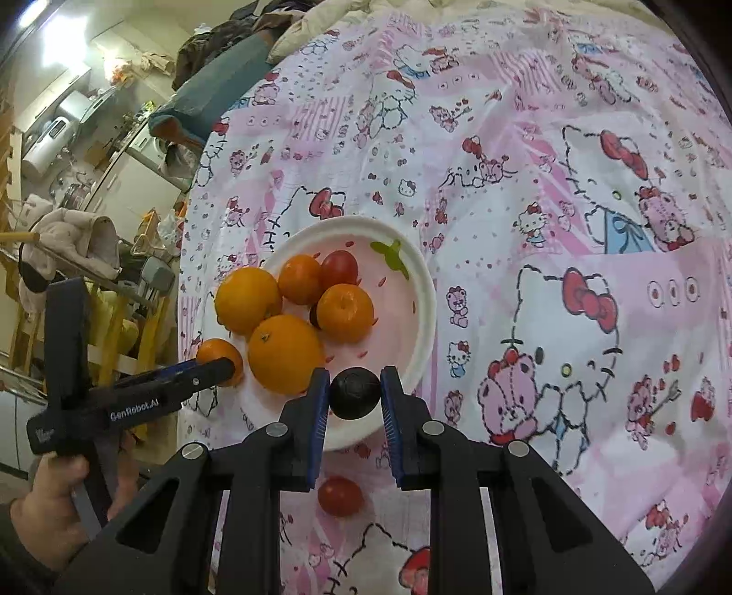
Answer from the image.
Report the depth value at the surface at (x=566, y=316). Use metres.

0.134 m.

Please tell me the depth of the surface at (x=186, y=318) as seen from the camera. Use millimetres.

380 mm.

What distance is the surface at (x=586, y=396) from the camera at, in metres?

0.119 m.

